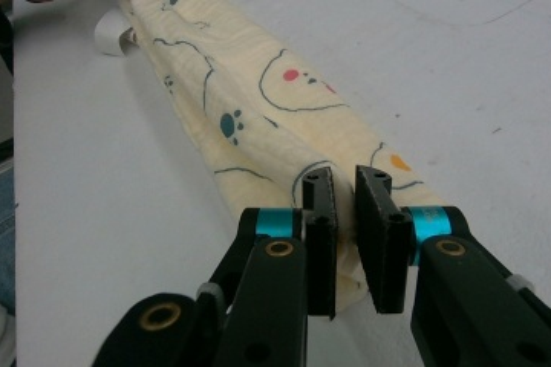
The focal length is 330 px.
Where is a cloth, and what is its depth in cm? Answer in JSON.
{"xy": [248, 126], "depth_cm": 14.0}
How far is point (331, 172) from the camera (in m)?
0.110
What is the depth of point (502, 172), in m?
0.136
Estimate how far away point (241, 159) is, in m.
0.155
